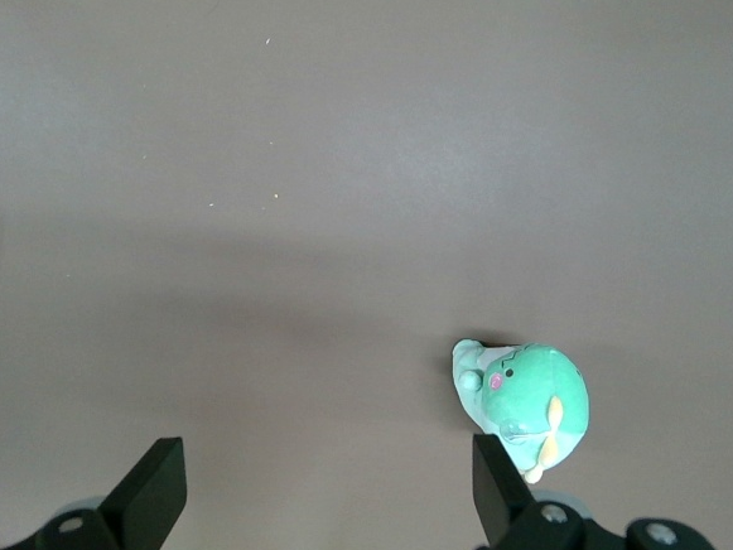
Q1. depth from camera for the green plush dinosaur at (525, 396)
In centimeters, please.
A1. Estimated at 46 cm.

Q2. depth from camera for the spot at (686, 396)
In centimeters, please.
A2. Estimated at 63 cm.

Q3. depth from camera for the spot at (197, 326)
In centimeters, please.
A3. Estimated at 62 cm.

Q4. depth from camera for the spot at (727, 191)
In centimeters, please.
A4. Estimated at 59 cm.

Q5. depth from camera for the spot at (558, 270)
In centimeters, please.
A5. Estimated at 61 cm.

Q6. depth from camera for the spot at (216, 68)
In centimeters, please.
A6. Estimated at 57 cm.

